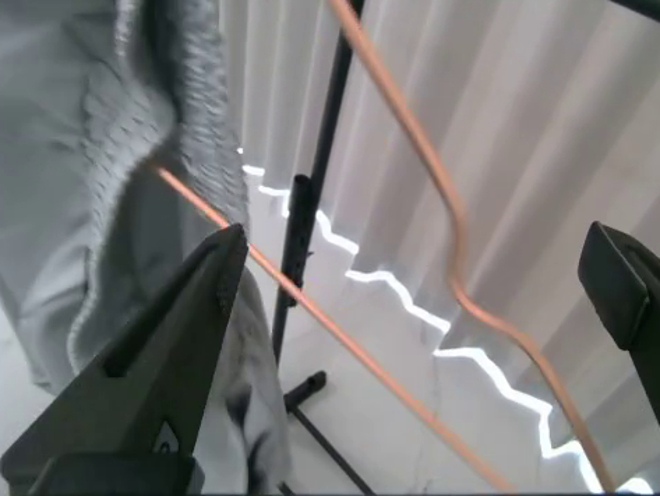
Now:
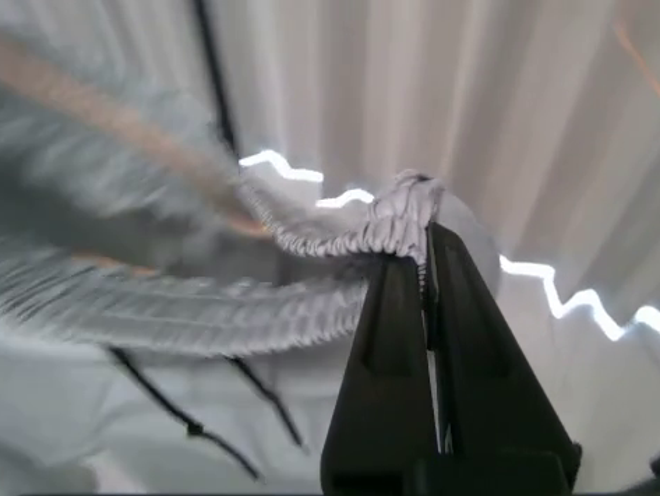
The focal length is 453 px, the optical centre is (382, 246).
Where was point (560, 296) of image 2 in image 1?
[551, 438]
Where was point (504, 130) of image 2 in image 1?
[541, 262]
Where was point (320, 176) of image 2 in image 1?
[355, 249]
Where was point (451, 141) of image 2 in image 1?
[490, 257]
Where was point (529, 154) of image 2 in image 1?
[559, 291]
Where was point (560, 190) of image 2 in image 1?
[578, 333]
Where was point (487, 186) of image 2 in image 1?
[511, 308]
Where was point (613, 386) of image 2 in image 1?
out of view
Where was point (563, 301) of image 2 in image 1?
[554, 443]
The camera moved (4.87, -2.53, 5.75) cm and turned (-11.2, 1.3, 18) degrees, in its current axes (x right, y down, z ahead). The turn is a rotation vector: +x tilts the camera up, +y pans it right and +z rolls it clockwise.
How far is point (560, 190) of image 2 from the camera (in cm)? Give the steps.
Same point in image 1: (578, 333)
Lens distortion: small
Without the rotation = (578, 333) rotated by (11.2, -1.3, -18) degrees = (568, 182)
Parallax in x = 568 − 560 = 8 px, too small to triangulate
Estimated depth ≈ 118.1 cm
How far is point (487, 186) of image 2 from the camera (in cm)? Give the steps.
Same point in image 1: (511, 308)
Lens distortion: small
Without the rotation = (511, 308) rotated by (11.2, -1.3, -18) degrees = (499, 179)
Parallax in x = 499 − 487 = 12 px
Pixels from centre = 499 − 382 = 117 px
Depth = (focal length × move right − pixels from centre × move ahead) / parallax = (453 × 4.87 − 117 × 5.75) / 12 = (2206.11 − 672.75) / 12 = 1533.36 / 12 = 127.8 cm
